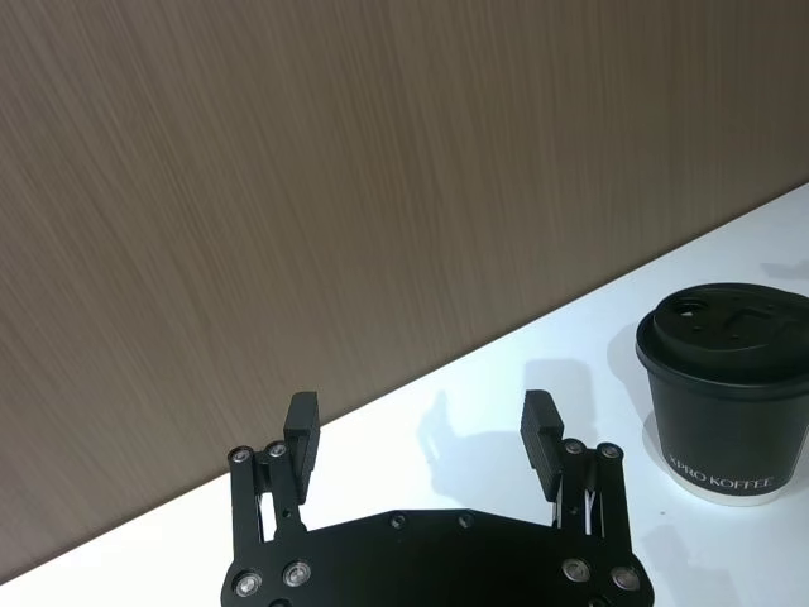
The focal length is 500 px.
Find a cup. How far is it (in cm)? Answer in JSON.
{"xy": [723, 348], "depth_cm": 23.0}
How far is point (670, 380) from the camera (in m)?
0.24
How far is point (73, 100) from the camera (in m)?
0.29
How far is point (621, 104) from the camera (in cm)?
46.5
